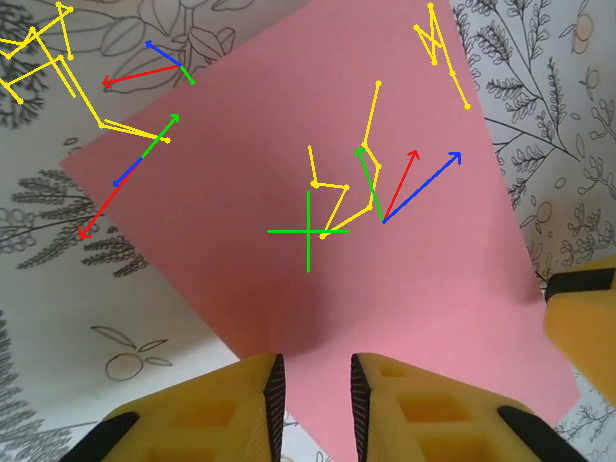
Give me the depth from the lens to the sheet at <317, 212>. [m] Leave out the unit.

0.096

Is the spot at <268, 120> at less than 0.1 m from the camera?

Yes

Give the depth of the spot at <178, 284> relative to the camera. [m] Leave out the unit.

0.087

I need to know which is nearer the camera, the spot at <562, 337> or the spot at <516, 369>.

spot at <562, 337>

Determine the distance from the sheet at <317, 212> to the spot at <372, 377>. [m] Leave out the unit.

0.042

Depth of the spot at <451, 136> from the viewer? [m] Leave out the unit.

0.109

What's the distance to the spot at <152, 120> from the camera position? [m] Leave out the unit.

0.077

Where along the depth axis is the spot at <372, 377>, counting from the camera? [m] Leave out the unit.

0.075

